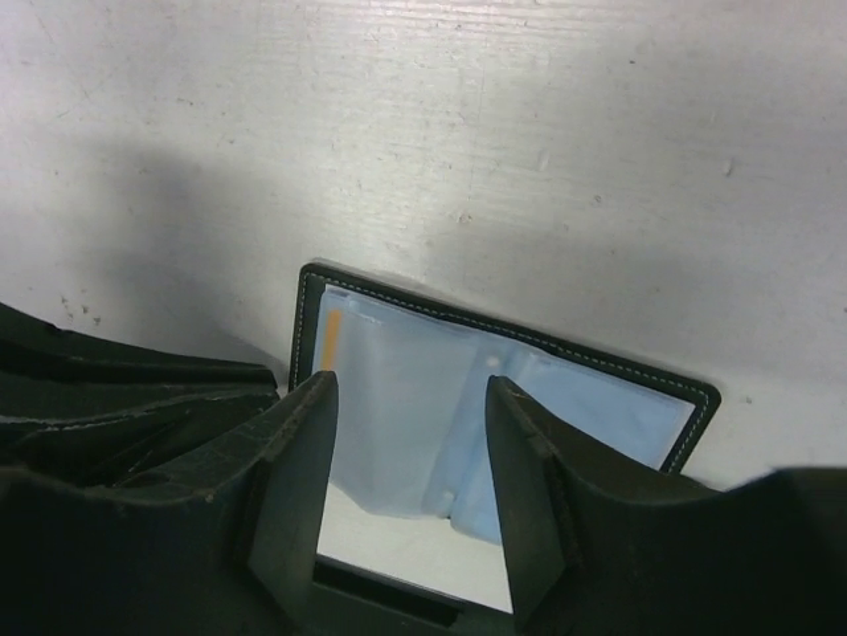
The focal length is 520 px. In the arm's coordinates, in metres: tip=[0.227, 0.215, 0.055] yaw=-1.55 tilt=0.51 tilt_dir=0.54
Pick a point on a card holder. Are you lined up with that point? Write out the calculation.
Card holder: at (413, 358)
Where the gripper would land: (447, 314)
Gap right in the picture ≈ -0.011 m
Gap up in the picture ≈ -0.018 m
Picture right, in the arm's axes = (cos(yaw), sin(yaw)) = (cos(-1.55), sin(-1.55)) = (0.021, -1.000)
Picture up, in the arm's axes = (-sin(yaw), cos(yaw)) = (1.000, 0.021)
Move = gap right × picture right + gap up × picture up = -0.011 × (0.021, -1.000) + (-0.018) × (1.000, 0.021) = (-0.018, 0.011) m
New position = tip + move = (0.227, 0.215) + (-0.018, 0.011) = (0.209, 0.226) m
Distance to move = √((-0.018)² + 0.011²) = 0.021 m
Lined up (within 0.02 m)? 0.021 ≥ 0.02, so no
